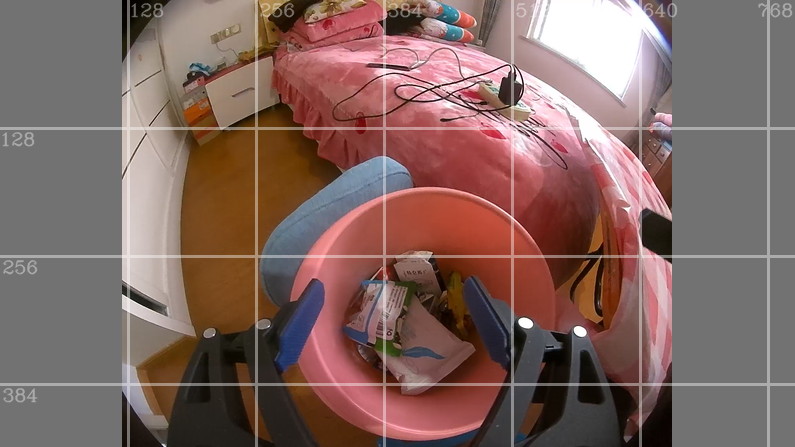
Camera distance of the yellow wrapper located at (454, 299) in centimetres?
26.3
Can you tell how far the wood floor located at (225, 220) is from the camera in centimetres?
71.9
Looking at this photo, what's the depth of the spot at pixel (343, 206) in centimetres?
22.7
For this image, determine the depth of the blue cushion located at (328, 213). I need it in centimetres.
21.8
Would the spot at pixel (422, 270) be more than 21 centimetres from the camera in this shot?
yes
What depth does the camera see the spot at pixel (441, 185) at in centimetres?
33.8
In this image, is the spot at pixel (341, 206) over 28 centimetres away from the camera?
no
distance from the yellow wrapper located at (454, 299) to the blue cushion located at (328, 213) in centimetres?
19.4
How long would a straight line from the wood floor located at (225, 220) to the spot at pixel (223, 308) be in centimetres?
39.7
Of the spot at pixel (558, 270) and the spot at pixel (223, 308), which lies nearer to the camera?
spot at pixel (558, 270)
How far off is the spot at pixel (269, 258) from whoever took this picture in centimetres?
18.8
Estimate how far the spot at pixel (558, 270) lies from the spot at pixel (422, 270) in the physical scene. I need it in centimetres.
20.7
